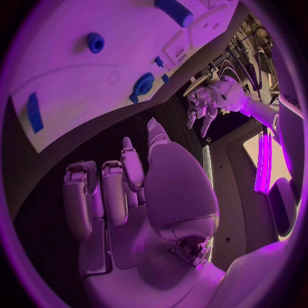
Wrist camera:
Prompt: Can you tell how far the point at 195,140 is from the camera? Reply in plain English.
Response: Relative to the camera, the point at 195,140 sits at a depth of 227.0 centimeters.

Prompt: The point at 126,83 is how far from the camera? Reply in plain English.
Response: The distance between the lens and the point at 126,83 is 15.1 centimeters.

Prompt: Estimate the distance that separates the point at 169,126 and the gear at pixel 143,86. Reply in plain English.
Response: From the point at 169,126 to the gear at pixel 143,86 it is 106.8 centimeters.

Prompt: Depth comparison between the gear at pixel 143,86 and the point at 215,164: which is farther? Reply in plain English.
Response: Of the pair the gear at pixel 143,86 and the point at 215,164, the one farther out is the point at 215,164.

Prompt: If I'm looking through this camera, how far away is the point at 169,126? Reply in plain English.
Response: The point at 169,126 lies at roughly 120.1 centimeters from the camera.

